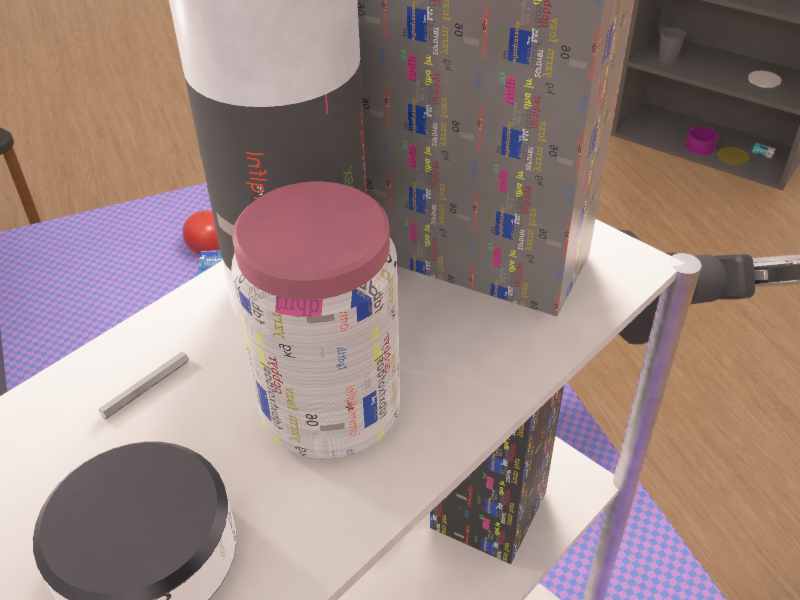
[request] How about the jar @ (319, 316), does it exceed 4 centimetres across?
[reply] yes
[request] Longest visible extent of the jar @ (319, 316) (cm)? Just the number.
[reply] 13.8
